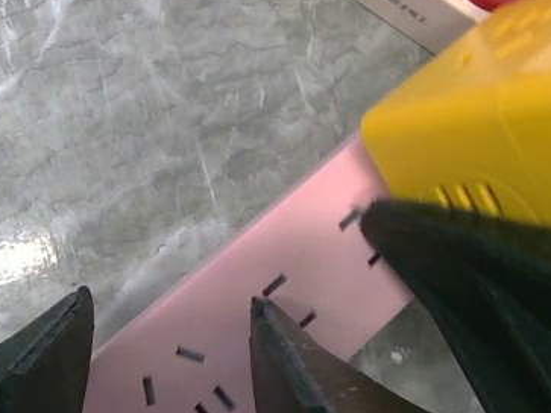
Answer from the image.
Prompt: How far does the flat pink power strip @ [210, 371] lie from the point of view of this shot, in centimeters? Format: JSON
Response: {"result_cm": 15.0}

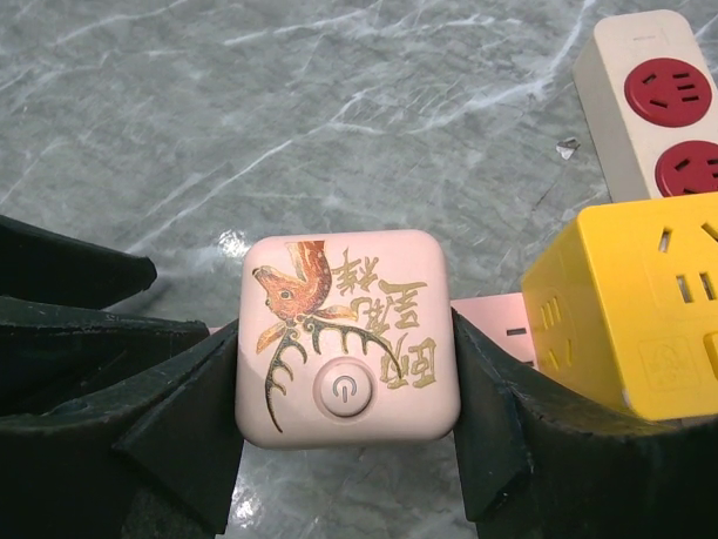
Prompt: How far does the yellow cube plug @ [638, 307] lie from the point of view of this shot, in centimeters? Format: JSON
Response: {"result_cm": 10.7}

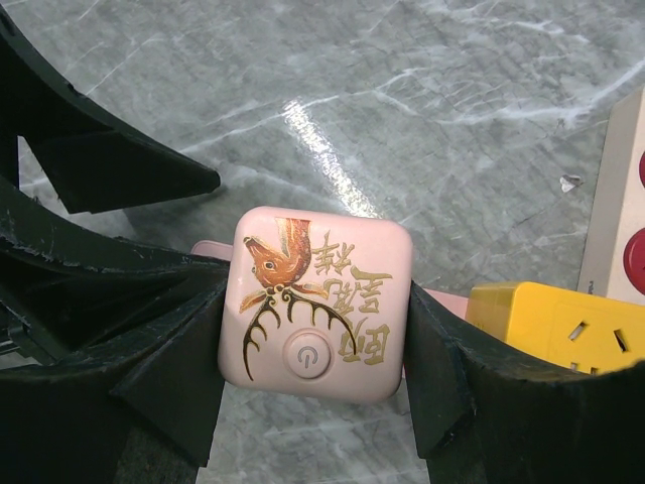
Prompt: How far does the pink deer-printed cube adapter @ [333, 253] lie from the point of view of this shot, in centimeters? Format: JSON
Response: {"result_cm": 12.0}

